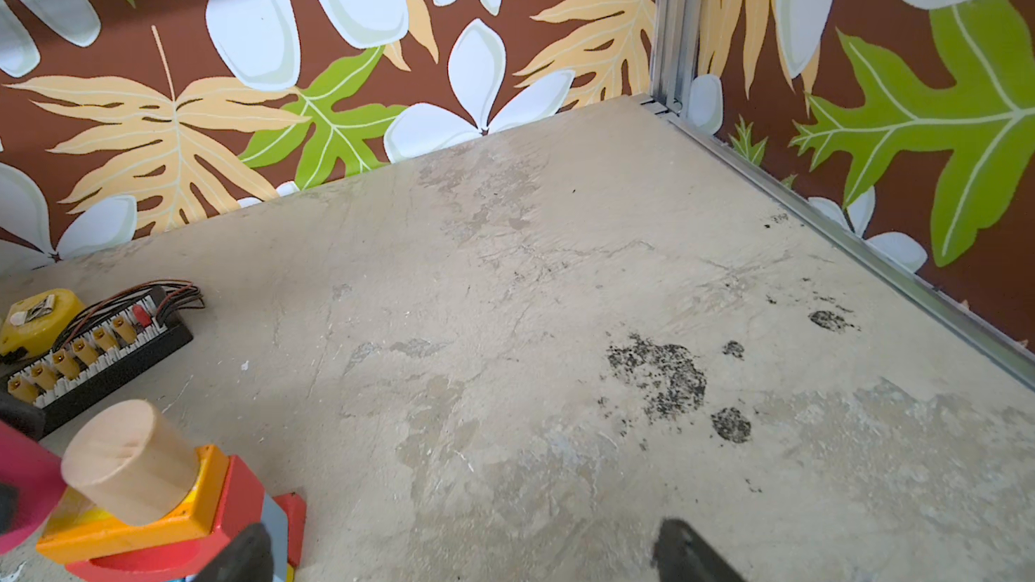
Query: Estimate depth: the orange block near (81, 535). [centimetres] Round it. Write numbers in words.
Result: Seventeen centimetres
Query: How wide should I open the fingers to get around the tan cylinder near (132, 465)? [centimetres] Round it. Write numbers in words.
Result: Four centimetres
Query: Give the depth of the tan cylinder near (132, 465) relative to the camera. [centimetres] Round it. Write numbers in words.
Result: Fifteen centimetres
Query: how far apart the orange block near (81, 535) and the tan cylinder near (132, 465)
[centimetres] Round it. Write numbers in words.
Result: Five centimetres
